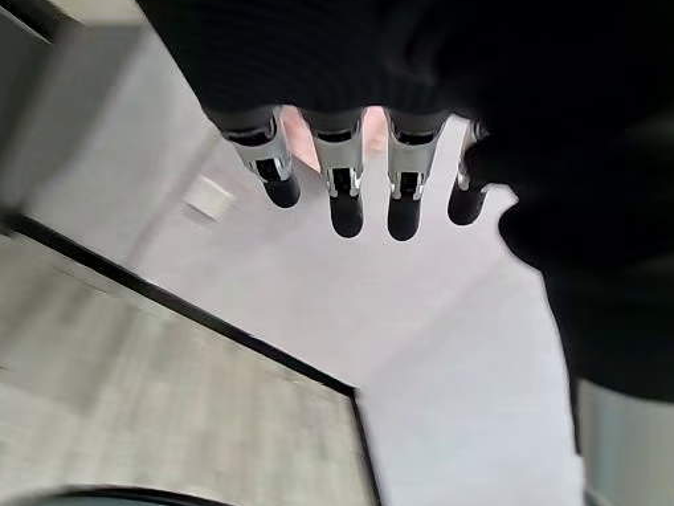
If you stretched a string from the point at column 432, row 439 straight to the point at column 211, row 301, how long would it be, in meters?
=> 0.68 m
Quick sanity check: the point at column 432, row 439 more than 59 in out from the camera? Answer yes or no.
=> no
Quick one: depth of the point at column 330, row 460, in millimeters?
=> 1157 mm
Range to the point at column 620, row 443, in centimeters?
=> 6 cm
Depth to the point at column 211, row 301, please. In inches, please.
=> 44 in
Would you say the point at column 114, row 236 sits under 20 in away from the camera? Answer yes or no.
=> no
